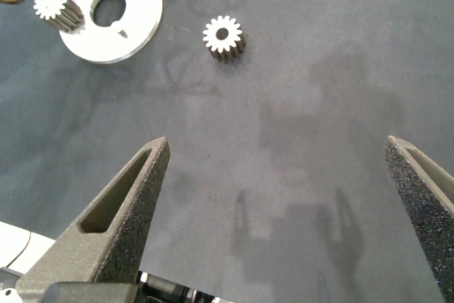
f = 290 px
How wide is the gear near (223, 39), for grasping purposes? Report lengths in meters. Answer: 0.040 meters
